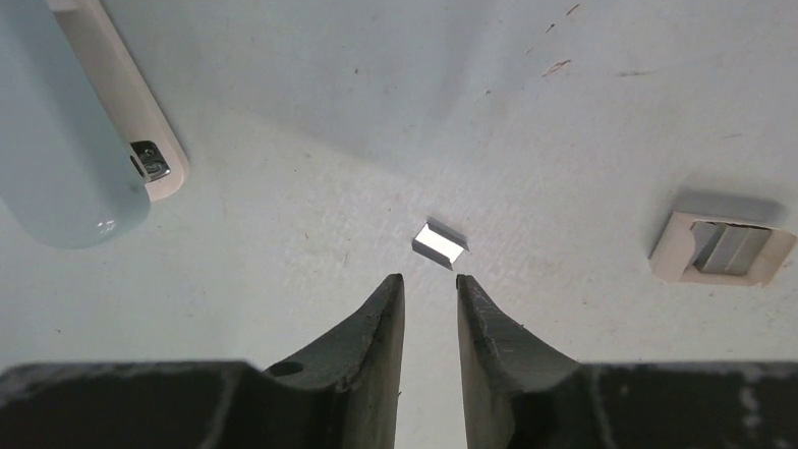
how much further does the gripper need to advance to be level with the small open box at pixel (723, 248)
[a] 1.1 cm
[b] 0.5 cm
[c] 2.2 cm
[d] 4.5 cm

d

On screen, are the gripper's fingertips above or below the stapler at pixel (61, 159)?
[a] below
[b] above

a

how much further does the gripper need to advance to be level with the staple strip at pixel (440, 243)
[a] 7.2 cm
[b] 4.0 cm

b

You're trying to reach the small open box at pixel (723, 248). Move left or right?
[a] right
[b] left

a

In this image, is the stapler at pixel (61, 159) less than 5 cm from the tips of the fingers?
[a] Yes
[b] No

b

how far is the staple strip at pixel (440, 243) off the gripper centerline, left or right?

Right: 0.4 cm

